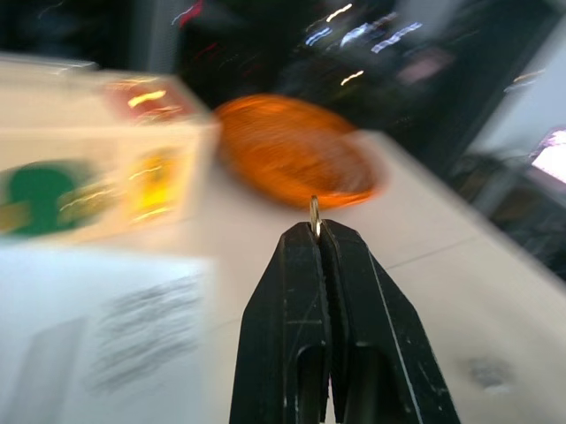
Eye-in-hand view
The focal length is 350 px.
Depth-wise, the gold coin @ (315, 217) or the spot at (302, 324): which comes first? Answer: The spot at (302, 324)
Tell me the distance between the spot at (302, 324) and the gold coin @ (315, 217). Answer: ~4.4 cm
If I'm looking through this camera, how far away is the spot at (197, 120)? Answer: ~36.9 cm
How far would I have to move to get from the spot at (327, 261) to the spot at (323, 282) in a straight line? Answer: ~0.9 cm
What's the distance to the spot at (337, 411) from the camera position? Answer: ~6.5 cm
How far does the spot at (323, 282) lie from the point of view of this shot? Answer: ~7.0 cm
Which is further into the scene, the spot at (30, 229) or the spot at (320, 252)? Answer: The spot at (30, 229)
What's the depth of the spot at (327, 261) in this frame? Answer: ~7.8 cm
